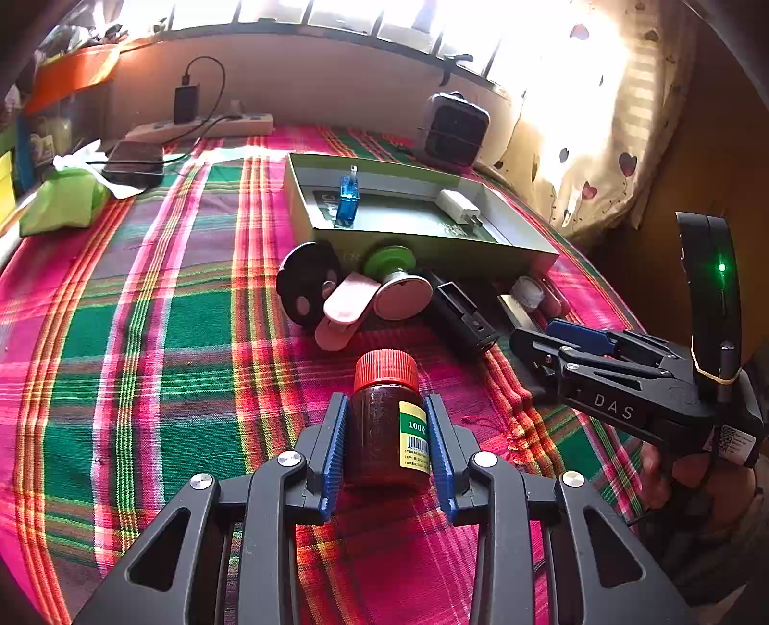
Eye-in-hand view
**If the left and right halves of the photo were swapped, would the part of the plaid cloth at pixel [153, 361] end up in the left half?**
No.

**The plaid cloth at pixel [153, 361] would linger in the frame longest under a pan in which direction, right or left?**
Left.

